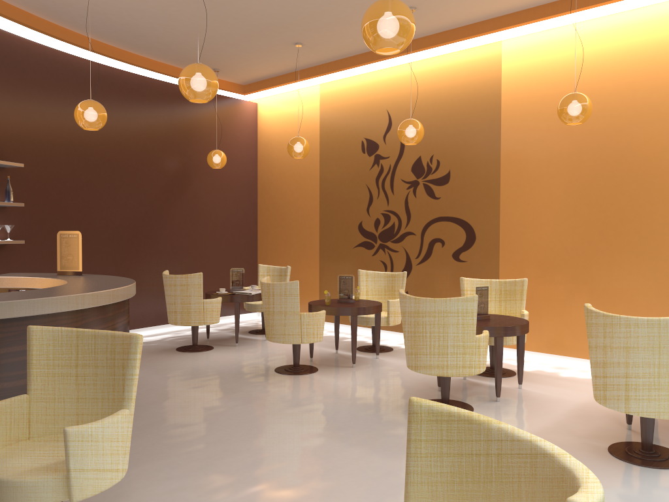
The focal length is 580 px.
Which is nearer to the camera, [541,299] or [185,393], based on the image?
[185,393]

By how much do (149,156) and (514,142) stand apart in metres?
5.16

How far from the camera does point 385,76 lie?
27.3 feet

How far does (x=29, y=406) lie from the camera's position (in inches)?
115

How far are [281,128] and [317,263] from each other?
2401 millimetres

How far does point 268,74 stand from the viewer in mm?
9133

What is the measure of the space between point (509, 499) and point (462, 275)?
6185 mm

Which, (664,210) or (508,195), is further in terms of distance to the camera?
(508,195)

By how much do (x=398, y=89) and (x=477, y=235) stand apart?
240 centimetres

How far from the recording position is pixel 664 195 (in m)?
5.94

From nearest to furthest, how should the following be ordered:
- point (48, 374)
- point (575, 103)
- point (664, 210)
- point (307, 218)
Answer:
point (48, 374)
point (575, 103)
point (664, 210)
point (307, 218)

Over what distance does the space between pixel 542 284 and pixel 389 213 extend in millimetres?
2425

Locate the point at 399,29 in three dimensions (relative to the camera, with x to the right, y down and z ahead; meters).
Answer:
(0.34, -1.18, 3.07)

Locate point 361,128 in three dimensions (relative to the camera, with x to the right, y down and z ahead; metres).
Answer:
(0.40, -1.83, 8.64)

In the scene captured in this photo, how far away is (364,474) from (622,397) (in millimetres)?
1724

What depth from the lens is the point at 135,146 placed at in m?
8.38

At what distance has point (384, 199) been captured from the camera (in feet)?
27.5

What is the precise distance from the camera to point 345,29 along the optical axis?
7087 mm

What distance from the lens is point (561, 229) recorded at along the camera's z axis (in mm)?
6662

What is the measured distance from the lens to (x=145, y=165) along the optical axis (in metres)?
8.52

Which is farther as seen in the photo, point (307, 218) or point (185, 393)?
point (307, 218)

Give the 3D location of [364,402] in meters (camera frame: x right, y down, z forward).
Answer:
(0.26, 1.35, 5.15)

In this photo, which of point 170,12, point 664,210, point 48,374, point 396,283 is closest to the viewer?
point 48,374
